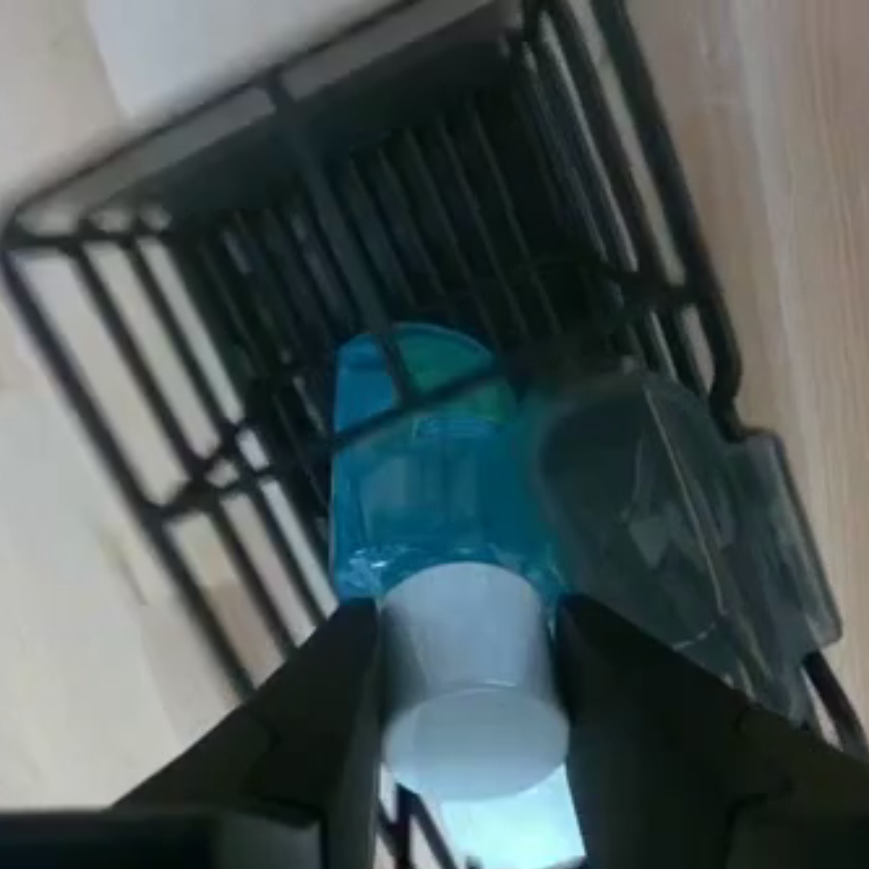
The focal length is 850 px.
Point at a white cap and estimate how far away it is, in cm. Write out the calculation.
Pixel: (476, 721)
Edge pixels: (476, 564), (476, 799)
Size in pixels = 799 − 564 = 235 px
Physical size ≈ 2.7 cm
Distance from the camera = focal length × physical size / size in pixels = 850 × 2.7 / 235 = 9.8 cm
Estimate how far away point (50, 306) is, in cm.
19.9
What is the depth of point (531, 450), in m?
0.14
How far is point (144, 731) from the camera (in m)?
0.23
